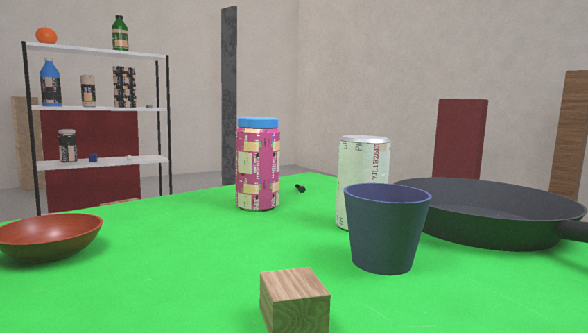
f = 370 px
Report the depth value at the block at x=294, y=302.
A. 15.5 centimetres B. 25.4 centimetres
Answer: B. 25.4 centimetres
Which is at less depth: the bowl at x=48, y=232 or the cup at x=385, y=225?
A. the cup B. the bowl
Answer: A. the cup
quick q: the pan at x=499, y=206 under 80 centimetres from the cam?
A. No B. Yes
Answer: B. Yes
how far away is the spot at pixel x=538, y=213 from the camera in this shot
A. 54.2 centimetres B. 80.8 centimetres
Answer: A. 54.2 centimetres
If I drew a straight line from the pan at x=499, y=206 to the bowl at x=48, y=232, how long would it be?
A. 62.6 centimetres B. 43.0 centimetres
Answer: A. 62.6 centimetres
